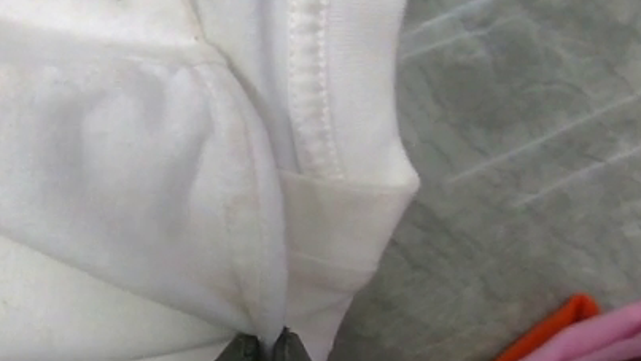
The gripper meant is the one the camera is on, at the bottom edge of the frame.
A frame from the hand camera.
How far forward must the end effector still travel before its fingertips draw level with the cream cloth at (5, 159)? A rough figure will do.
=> 14 mm along the approach axis.
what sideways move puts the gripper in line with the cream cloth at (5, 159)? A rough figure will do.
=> 51 mm to the left, roughly.
